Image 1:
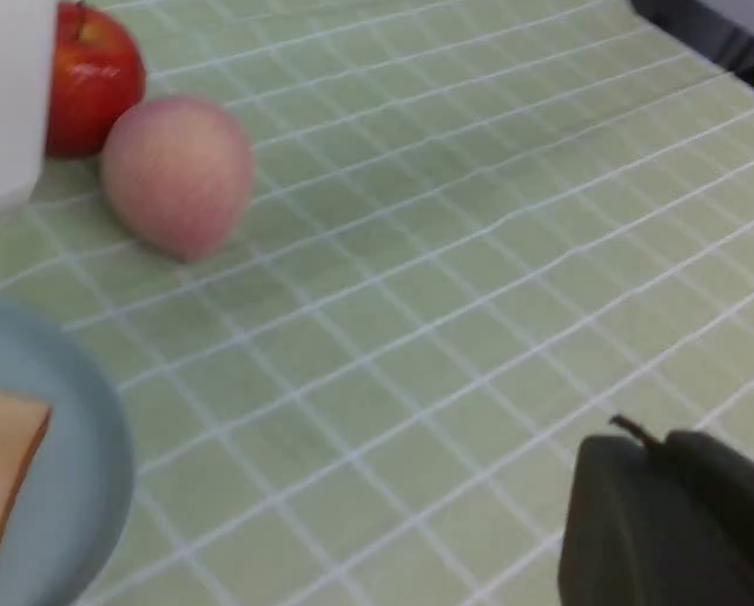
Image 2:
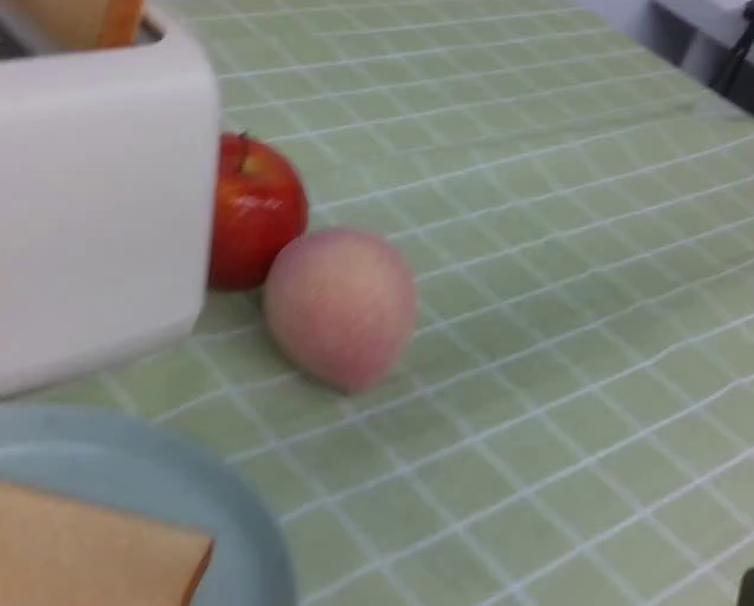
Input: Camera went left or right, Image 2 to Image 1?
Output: right
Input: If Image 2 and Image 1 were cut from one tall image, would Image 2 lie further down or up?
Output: up
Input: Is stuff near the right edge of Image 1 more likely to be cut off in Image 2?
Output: yes
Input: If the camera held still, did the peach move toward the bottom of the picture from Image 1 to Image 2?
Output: yes
